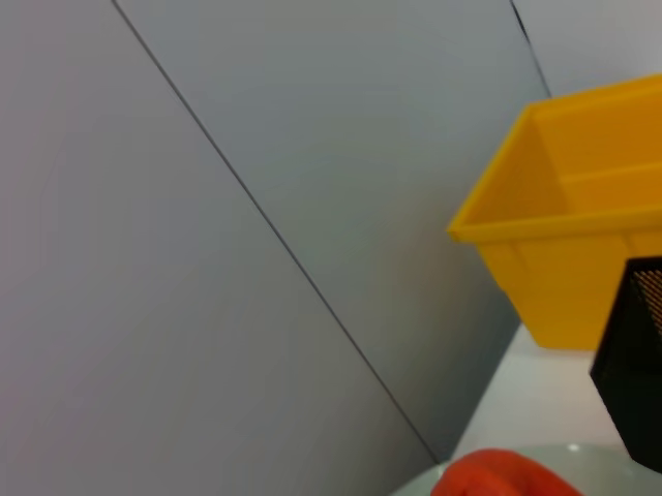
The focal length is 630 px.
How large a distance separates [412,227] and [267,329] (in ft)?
0.515

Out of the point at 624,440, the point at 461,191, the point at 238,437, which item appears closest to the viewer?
the point at 624,440

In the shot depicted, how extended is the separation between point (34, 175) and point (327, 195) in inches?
7.20

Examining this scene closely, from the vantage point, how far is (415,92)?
19.24 inches

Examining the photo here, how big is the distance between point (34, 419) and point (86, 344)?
37mm

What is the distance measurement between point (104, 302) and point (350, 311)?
169 millimetres

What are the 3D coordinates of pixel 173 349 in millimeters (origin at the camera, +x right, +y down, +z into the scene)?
(-76, 51, 320)

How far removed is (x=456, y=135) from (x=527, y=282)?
0.623ft

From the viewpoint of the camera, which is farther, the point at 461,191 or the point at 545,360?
the point at 461,191

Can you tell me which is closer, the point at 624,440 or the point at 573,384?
the point at 624,440

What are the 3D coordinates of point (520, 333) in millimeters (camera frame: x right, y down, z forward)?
(139, 58, 444)

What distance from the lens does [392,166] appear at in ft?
1.509

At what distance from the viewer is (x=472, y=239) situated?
1.183 ft

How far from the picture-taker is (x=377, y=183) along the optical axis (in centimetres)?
44.5

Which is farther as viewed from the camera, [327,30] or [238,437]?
[327,30]

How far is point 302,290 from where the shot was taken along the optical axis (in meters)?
0.386

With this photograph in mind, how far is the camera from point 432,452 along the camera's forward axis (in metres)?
0.465

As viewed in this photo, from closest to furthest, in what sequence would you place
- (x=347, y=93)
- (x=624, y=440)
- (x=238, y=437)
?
(x=624, y=440) < (x=238, y=437) < (x=347, y=93)

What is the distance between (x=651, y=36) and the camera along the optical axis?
0.598 meters

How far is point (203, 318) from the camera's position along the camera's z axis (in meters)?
0.334

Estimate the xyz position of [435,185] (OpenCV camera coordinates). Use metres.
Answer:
(0.089, -0.051, 0.497)

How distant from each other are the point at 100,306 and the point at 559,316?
0.866 feet

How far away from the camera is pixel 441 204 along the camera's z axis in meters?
0.499
